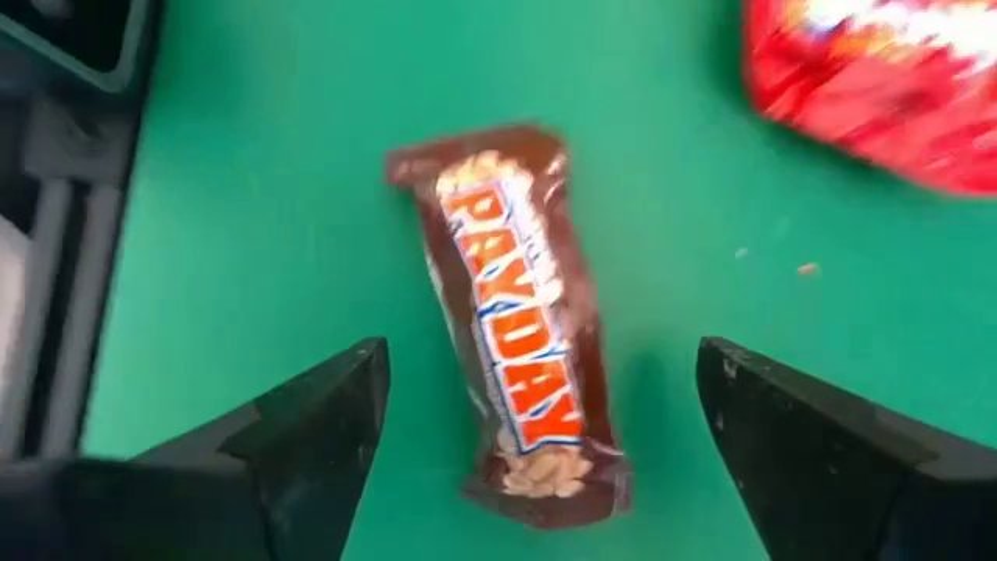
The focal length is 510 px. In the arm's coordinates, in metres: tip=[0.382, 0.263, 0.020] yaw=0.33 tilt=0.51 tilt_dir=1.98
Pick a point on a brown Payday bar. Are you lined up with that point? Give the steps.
Brown Payday bar: pixel (514, 326)
Going straight down, the gripper lands at: (544, 362)
Offset right in the image ~ -0.007 m
Offset up in the image ~ 0.009 m
Image right, in the arm's axes = (cos(yaw), sin(yaw)) = (cos(0.33), sin(0.33)) = (0.946, 0.324)
Image up, in the arm's axes = (-sin(yaw), cos(yaw)) = (-0.324, 0.946)
Move = offset right * image right + offset up * image up = -0.007 * (0.946, 0.324) + 0.009 * (-0.324, 0.946) = (-0.010, 0.006) m
New position = tip + move = (0.382, 0.263) + (-0.010, 0.006) = (0.372, 0.269) m
Distance to move = sqrt((-0.010)**2 + 0.006**2) = 0.012 m
Lined up (within 0.02 m)? 0.012 < 0.02, so yes
